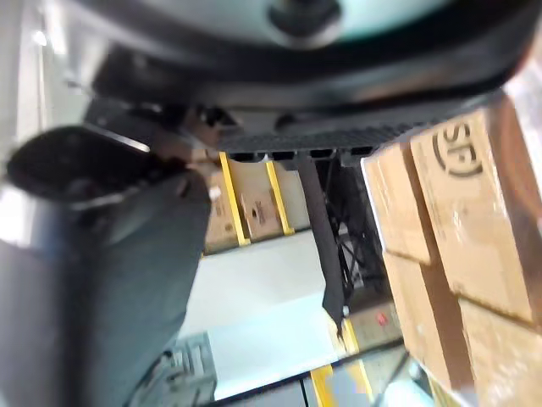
Prompt: Estimate the true distance between point 318,140 and point 168,225. [inches] Answer in JSON.
Response: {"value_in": 1.8}

Prompt: Give an estimate of the distance between point 206,41 and point 62,170. [inches] Answer in JSON.
Response: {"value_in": 1.3}

Prompt: Of point 62,170 and point 499,171, which one is farther from the camera? Answer in JSON.
Response: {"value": "point 499,171"}

Prompt: distance from camera to point 168,225 in inches? Answer in JSON.
Response: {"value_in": 2.3}

Prompt: Estimate the distance that separates point 456,204 and point 18,376. [inches] Answer in JSON.
Response: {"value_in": 15.4}

